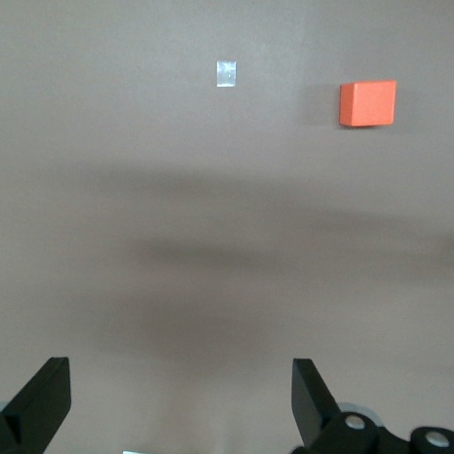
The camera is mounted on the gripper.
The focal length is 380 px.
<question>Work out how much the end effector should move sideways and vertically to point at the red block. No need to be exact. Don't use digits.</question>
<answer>right twenty centimetres, then up eighteen centimetres</answer>
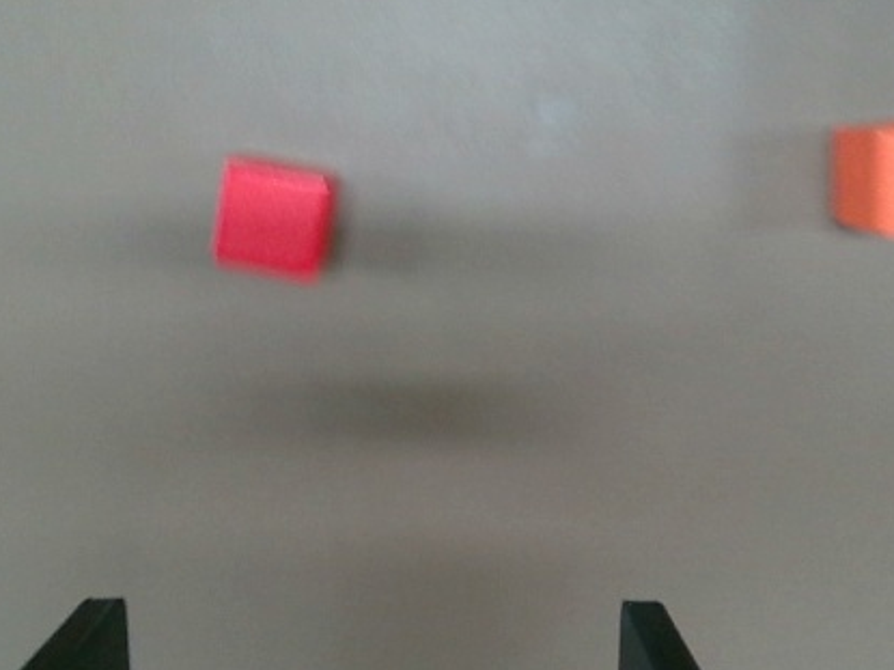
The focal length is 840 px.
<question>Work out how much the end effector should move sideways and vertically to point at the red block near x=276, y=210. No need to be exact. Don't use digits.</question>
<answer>left six centimetres, then up nine centimetres</answer>
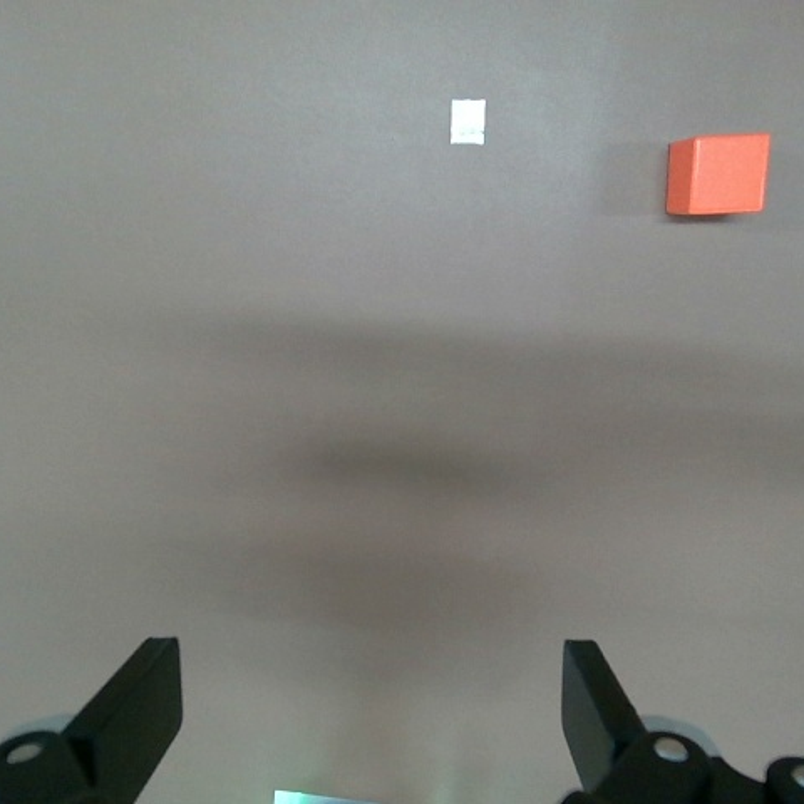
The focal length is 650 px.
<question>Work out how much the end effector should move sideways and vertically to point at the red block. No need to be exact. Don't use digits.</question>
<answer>right twenty-one centimetres, then up twenty centimetres</answer>
